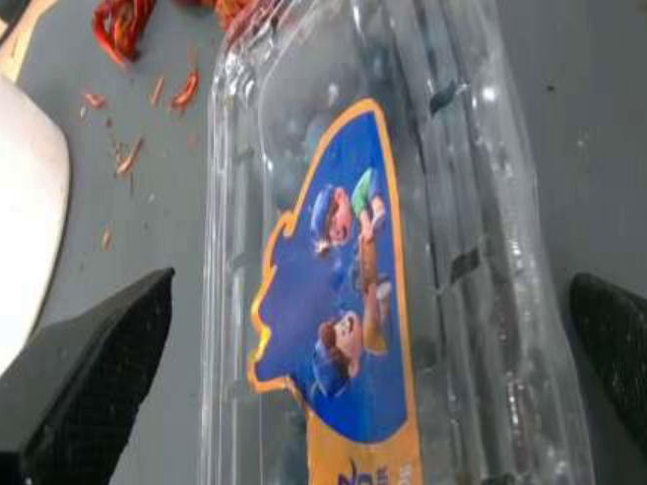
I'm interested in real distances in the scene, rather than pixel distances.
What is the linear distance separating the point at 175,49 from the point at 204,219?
0.111m

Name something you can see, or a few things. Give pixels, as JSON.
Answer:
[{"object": "lid", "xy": [367, 229]}]

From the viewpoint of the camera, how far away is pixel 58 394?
0.245 feet

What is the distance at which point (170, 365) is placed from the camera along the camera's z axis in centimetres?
21.6

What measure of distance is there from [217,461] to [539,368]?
0.394 ft

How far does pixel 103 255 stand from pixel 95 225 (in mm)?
25

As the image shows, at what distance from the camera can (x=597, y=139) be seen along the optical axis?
13.3 centimetres

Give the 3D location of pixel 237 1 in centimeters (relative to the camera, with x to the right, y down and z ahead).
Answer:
(-4.2, -8.8, 23.6)

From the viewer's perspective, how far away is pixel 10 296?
0.292m

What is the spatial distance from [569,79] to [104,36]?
293 mm

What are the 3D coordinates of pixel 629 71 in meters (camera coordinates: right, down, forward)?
(0.086, -0.036, 0.133)

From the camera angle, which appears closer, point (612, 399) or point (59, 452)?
point (59, 452)

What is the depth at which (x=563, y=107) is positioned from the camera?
0.142 meters

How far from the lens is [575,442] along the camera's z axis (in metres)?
0.115

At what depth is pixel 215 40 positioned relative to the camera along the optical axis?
27.3 cm

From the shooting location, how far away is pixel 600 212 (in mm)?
127

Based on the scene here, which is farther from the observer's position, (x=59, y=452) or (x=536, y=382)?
(x=536, y=382)

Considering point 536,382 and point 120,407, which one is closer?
point 120,407
